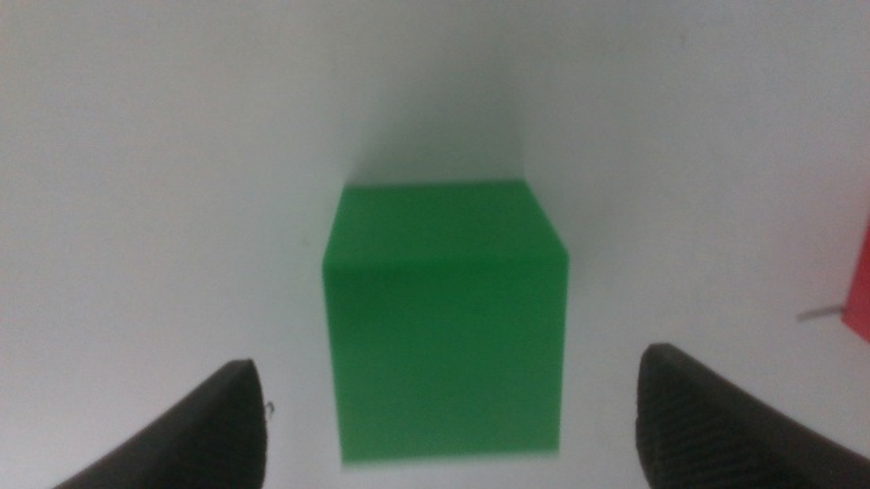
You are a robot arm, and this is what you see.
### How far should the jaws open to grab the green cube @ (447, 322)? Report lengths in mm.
Best guess: 48 mm.

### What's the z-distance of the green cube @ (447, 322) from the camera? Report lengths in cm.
11.8 cm.

